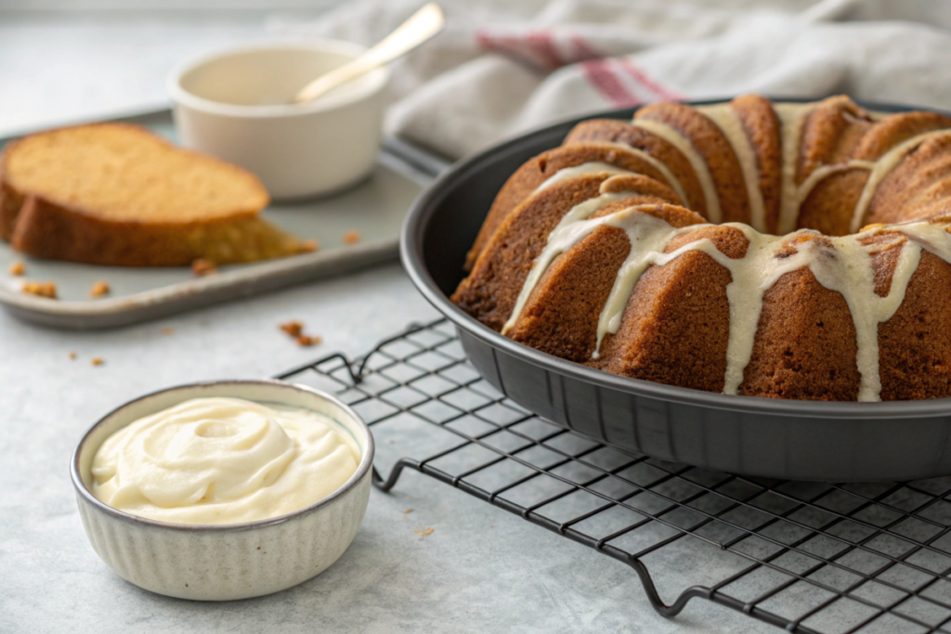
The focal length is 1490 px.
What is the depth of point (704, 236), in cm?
50.2
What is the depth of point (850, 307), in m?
0.48
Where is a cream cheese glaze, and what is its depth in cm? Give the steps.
Pixel: (224, 463)
Edge pixels: (92, 471), (358, 453)
Span in the image = sqrt((358 - 92)**2 + (471 - 453)**2) = 267 px
True span ~ 8.5 cm
Depth = focal length * true span / span in the image = 1490 * 8.5 / 267 = 47.4 cm
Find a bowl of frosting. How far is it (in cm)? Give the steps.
Pixel: (223, 485)
Edge pixels: (80, 503), (371, 472)
Span in the image = sqrt((371 - 80)**2 + (503 - 472)**2) = 293 px
True span ~ 9.2 cm
Depth = focal length * true span / span in the image = 1490 * 9.2 / 293 = 46.8 cm
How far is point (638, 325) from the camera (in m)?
0.50
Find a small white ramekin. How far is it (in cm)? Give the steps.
Pixel: (231, 543)
Edge pixels: (85, 528), (368, 498)
Span in the image = sqrt((368 - 85)**2 + (528 - 498)**2) = 285 px
True span ~ 8.9 cm
Depth = focal length * true span / span in the image = 1490 * 8.9 / 285 = 46.5 cm
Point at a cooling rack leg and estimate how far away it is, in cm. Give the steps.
Pixel: (657, 596)
Edge pixels: (625, 562), (709, 598)
Span in the image = sqrt((709 - 625)**2 + (598 - 562)**2) = 91 px
True span ~ 2.8 cm
Depth = focal length * true span / span in the image = 1490 * 2.8 / 91 = 45.8 cm
